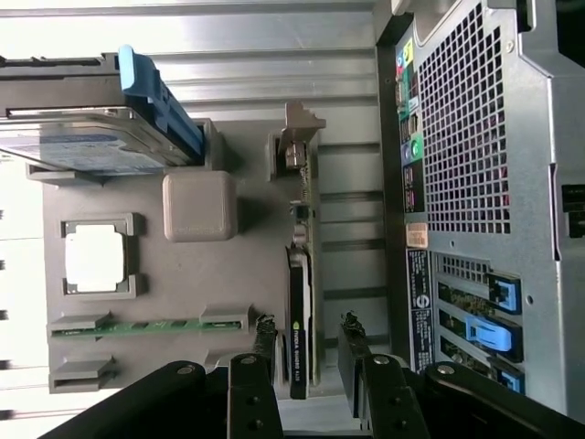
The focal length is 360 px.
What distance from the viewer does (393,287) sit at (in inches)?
11.19

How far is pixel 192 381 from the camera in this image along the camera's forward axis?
0.092m

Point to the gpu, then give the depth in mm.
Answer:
[300, 311], 213 mm

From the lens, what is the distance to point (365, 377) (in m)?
0.098

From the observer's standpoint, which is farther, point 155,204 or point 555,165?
point 155,204

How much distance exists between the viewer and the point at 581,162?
13.0 cm

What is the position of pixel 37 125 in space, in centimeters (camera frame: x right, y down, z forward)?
(-10.6, -4.1, 14.8)

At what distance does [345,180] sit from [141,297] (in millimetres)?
189

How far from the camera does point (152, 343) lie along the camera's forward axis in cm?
28.2

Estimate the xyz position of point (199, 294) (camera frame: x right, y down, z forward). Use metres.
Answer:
(-0.073, 0.056, 0.286)

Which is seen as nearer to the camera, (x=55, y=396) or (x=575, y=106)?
(x=575, y=106)

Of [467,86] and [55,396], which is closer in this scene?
[467,86]

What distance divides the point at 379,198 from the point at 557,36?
0.166m

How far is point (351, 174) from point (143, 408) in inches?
9.69

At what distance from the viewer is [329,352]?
29.4 centimetres

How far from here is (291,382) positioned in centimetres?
21.8

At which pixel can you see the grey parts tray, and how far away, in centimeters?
(247, 266), 28.8 centimeters

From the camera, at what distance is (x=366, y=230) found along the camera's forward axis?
0.297 meters

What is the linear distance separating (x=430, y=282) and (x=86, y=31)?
34.2cm
